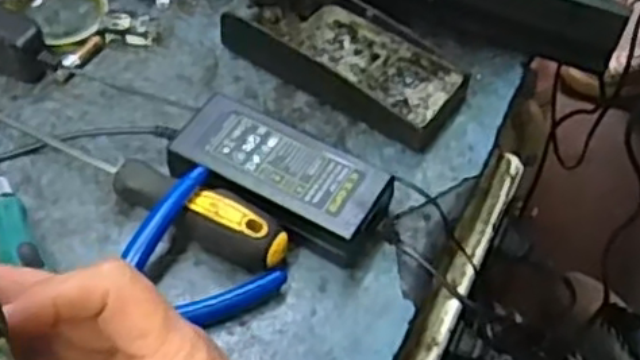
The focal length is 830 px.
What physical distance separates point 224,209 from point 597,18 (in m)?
0.282

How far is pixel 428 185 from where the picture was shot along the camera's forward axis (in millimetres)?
527

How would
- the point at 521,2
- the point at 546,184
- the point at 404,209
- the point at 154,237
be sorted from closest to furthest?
the point at 154,237 < the point at 404,209 < the point at 521,2 < the point at 546,184

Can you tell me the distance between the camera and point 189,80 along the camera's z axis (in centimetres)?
57.3

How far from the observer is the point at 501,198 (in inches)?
21.99

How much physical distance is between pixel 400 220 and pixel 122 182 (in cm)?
16.8

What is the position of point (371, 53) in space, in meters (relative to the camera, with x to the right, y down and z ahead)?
(0.036, -0.089, 0.582)

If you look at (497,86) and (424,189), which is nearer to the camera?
(424,189)

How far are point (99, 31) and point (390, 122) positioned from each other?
0.711 ft

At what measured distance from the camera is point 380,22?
1.884 feet

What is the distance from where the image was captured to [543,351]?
4.355ft

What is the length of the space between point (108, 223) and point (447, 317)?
0.210 meters

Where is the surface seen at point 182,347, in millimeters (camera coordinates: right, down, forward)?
(-50, 61, 308)

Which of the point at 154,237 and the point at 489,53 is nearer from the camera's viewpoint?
the point at 154,237

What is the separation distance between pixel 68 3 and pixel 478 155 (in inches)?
12.29

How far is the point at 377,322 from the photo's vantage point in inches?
18.46

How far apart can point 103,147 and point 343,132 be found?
156 millimetres

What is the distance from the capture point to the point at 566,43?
574mm

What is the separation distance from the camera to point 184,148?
491 millimetres

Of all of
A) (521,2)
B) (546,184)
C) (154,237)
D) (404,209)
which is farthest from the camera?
(546,184)

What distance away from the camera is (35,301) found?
301mm

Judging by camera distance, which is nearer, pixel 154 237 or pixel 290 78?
pixel 154 237

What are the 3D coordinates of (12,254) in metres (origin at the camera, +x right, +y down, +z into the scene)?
(-0.167, 0.040, 0.449)
